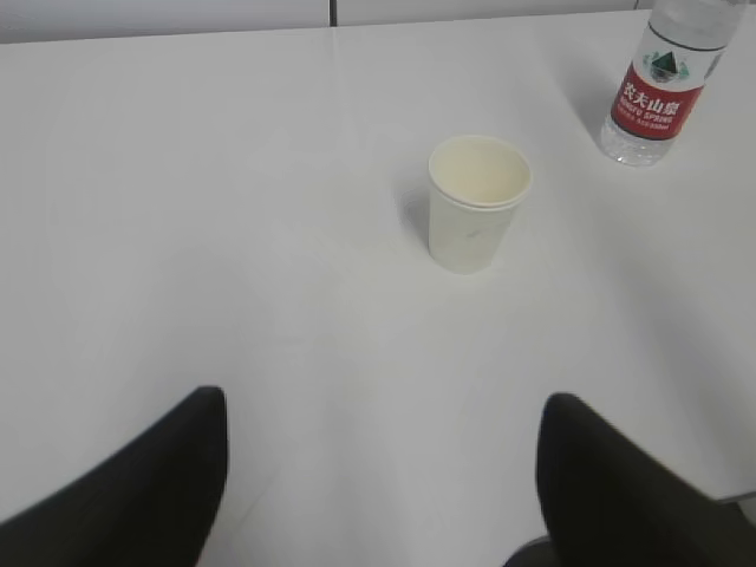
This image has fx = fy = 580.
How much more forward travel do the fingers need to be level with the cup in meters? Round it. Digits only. 0.32
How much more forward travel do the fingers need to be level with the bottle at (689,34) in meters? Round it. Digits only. 0.36
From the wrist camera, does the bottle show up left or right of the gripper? right
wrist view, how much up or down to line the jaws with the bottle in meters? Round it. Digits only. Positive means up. 0.08
